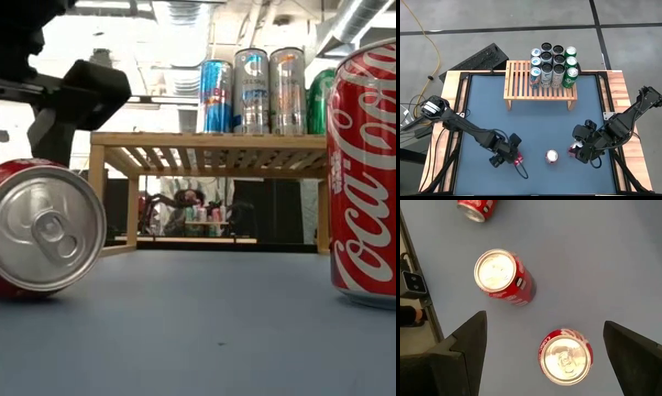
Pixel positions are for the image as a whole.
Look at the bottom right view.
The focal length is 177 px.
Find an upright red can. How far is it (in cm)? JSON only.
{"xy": [565, 355], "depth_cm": 19.0}
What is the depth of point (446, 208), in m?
0.381
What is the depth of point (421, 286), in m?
0.330
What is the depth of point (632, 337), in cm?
7.9
